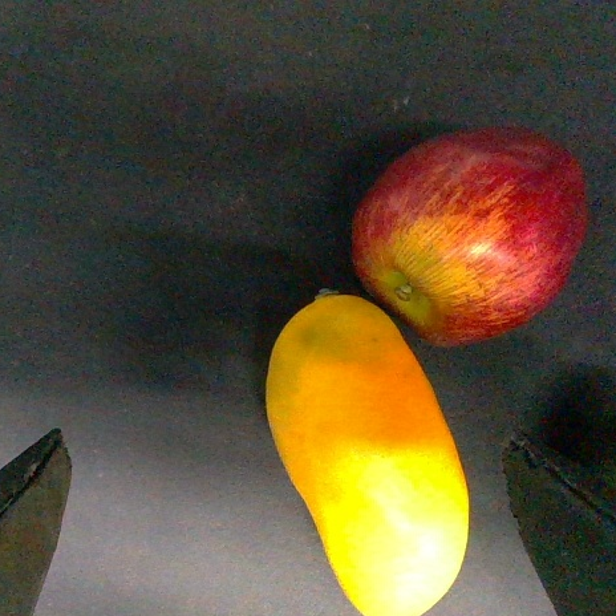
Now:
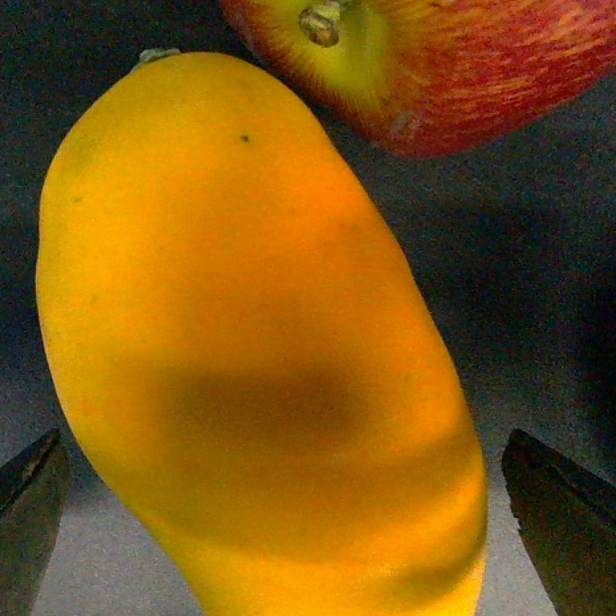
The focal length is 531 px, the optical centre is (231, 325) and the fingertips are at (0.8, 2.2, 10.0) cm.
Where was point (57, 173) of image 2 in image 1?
[290, 341]
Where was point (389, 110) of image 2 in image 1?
[430, 330]
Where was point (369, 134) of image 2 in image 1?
[421, 336]
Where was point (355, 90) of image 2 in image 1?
[414, 318]
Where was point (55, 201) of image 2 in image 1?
[293, 353]
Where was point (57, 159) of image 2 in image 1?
[291, 335]
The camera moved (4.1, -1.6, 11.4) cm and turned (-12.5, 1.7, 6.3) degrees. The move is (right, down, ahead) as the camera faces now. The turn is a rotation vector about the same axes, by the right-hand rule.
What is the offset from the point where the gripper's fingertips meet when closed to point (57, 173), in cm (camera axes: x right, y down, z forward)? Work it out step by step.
Same point in image 1: (290, 341)
Lens distortion: small
Corrected for the turn = (290, 341) rotated by (12.5, -1.7, -6.3) degrees = (270, 218)
Parallax in x = 270 - 57 = 213 px
Pixels from centre = 270 - 231 = 39 px
Depth = (focal length * move right - pixels from centre * move ahead) / parallax = (531 * 4.1 - 39 * 11.4) / 213 = (2177.1 - 444.6) / 213 = 1732.5 / 213 = 8.1 cm
Right of the camera = (x - centre x) * depth / focal length = (57 - 231) * 8.1 / 531 = -2.7 cm
Down from the camera = (y - centre y) * depth / focal length = (173 - 325) * 8.1 / 531 = -2.3 cm
Offset = (right, down, depth) - fingertips = (-2.7, -2.3, 8.1) - (0.8, 2.2, 10.0) = (-3.5, -4.5, -1.9) cm
Between the fingers? no
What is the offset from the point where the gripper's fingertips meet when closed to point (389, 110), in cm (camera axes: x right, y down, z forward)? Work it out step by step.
Same point in image 1: (430, 330)
Lens distortion: small
Corrected for the turn = (430, 330) rotated by (12.5, -1.7, -6.3) degrees = (410, 192)
Parallax in y = 192 - 110 = 82 px
Pixels from centre = 192 - 325 = -133 px
Depth = (focal length * move down - pixels from centre * move ahead) / parallax = (531 * (-1.6) - (-133) * 11.4) / 82 = (-849.6 - (-1516.2)) / 82 = 666.6 / 82 = 8.1 cm
Right of the camera = (x - centre x) * depth / focal length = (389 - 231) * 8.1 / 531 = 2.4 cm
Down from the camera = (y - centre y) * depth / focal length = (110 - 325) * 8.1 / 531 = -3.3 cm
Offset = (right, down, depth) - fingertips = (2.4, -3.3, 8.1) - (0.8, 2.2, 10.0) = (1.6, -5.5, -1.9) cm
Between the fingers? no
